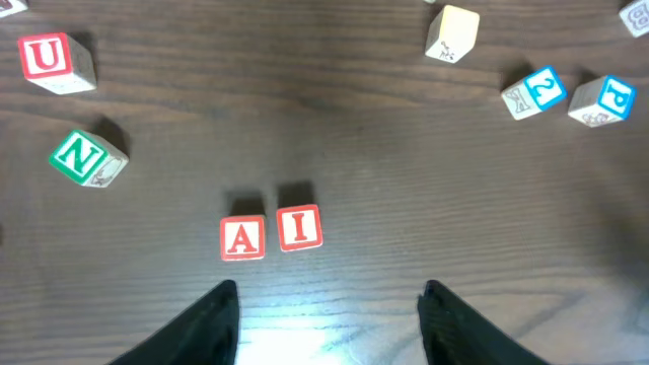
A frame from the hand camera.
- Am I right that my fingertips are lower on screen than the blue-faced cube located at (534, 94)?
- yes
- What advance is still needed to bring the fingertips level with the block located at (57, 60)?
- 16.6cm
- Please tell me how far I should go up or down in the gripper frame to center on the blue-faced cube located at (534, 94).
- up 2.0cm
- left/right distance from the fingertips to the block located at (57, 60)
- left 18.4cm
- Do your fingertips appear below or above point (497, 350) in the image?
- above
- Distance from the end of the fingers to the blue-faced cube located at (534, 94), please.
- 25.9cm
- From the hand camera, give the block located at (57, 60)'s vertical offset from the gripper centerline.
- up 4.9cm
